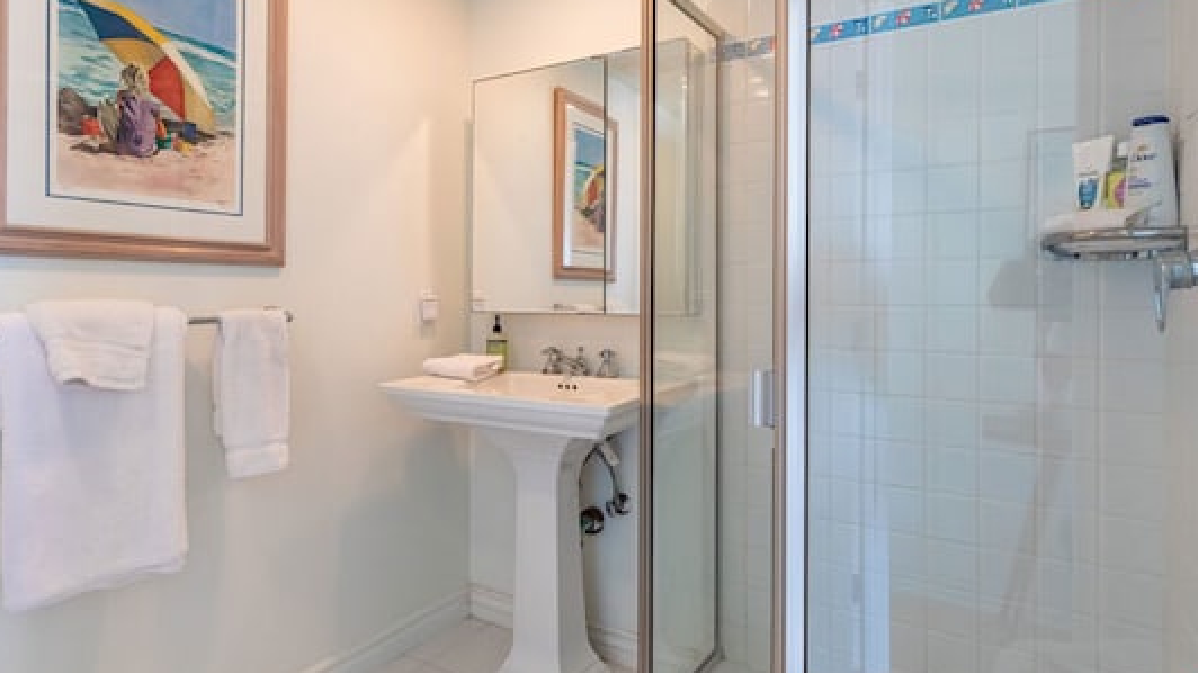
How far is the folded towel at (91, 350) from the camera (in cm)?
126.8
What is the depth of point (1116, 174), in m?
1.277
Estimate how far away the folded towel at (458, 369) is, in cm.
205.9
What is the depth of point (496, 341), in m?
2.311
